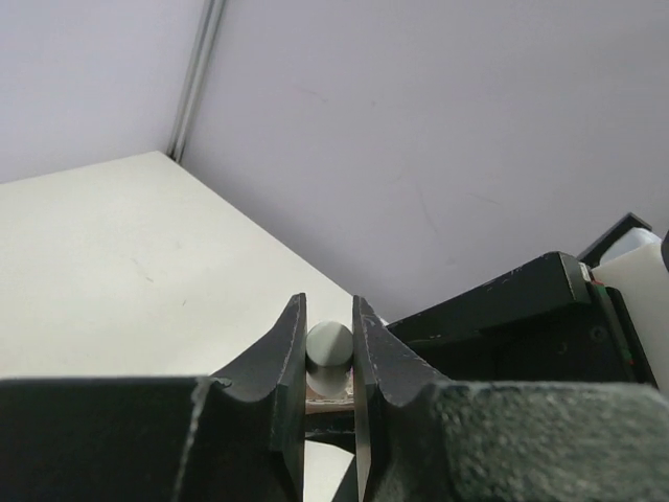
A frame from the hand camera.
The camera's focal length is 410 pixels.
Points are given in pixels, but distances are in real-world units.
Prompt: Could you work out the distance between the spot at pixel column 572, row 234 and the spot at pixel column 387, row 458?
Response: 74.4 centimeters

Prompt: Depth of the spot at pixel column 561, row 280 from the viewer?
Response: 14.2 centimeters

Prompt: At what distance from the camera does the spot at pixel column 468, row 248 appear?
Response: 76.9 centimeters

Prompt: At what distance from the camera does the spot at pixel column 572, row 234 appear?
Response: 68.8 centimeters

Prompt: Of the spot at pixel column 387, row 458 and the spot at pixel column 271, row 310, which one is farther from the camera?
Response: the spot at pixel column 271, row 310

